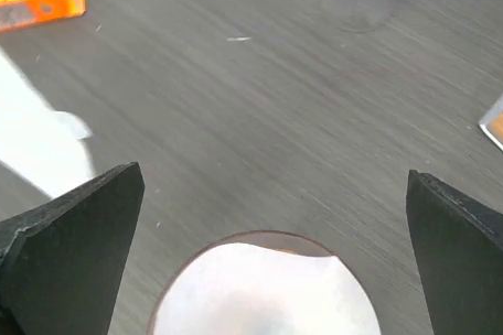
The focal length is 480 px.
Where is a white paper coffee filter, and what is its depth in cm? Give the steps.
Pixel: (266, 322)
Opposite edges: (156, 315), (375, 315)
Size in the image = 375 - 156 = 219 px
Actual size ≈ 10.7 cm
Distance = focal length × actual size / size in the image = 480 × 10.7 / 219 = 23.5 cm
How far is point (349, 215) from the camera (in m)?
0.436
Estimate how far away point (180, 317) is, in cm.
23.2
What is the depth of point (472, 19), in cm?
52.7
